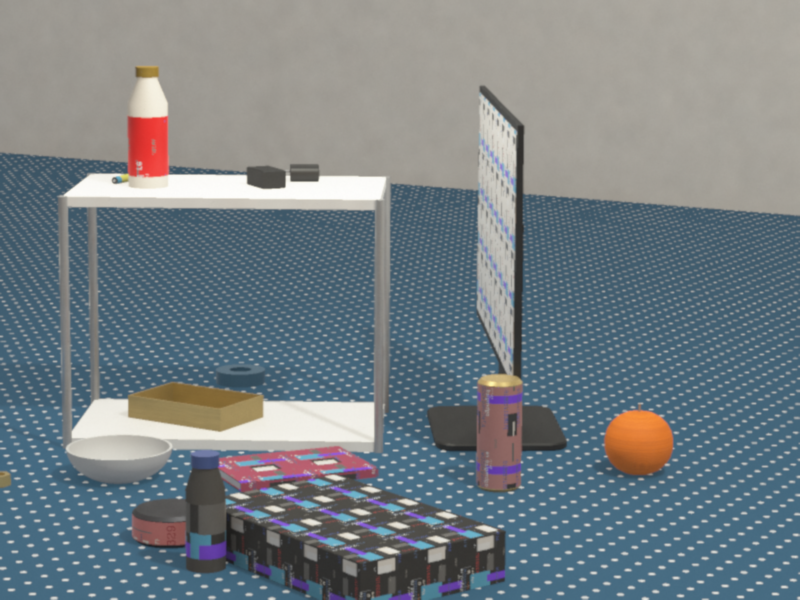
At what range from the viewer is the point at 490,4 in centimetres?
530.8

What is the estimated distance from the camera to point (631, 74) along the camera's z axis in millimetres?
5164

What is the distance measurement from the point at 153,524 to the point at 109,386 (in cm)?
82.2

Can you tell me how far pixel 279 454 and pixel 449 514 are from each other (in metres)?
0.474

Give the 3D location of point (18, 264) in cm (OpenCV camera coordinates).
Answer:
(-71.8, -6.7, 431.2)

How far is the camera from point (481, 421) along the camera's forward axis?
2717 mm

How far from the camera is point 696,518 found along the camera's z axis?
2.619 meters

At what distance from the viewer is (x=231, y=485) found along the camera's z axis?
2747 mm

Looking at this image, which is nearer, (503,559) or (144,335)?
(503,559)

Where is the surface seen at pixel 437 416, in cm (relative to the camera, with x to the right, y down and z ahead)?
(5.0, 15.6, 306.6)

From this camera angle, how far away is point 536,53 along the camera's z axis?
5270mm

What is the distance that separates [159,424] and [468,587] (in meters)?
0.768

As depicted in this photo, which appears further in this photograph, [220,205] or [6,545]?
[220,205]

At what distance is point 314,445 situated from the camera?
114.75 inches

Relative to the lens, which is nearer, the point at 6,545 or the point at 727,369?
the point at 6,545

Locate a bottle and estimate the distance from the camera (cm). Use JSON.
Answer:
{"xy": [147, 132], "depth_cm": 292.6}

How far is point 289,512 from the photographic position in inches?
95.61

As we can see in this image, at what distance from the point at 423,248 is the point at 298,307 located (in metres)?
0.683
